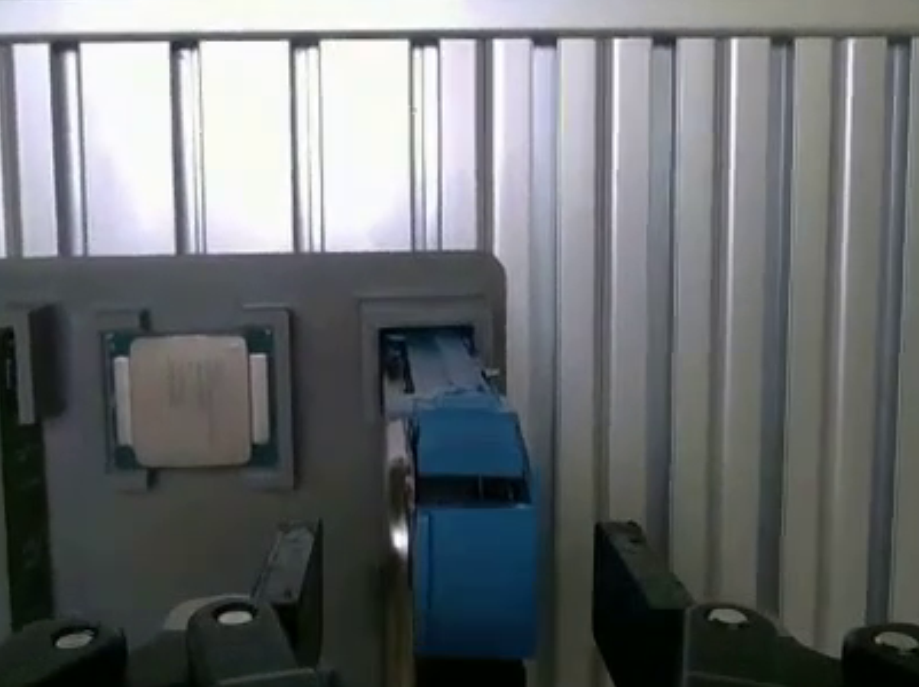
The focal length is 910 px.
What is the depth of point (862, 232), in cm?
30.7
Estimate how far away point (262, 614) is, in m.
0.108
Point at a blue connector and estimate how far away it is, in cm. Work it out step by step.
Pixel: (473, 575)
Edge pixels: (415, 501), (534, 486)
Size in pixels = sqrt((534 - 415)^2 + (501 - 486)^2) = 120 px
Actual size: about 2.1 cm
Distance from the camera = focal length * actual size / size in pixels = 910 * 2.1 / 120 = 15.9 cm
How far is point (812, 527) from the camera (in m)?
0.316
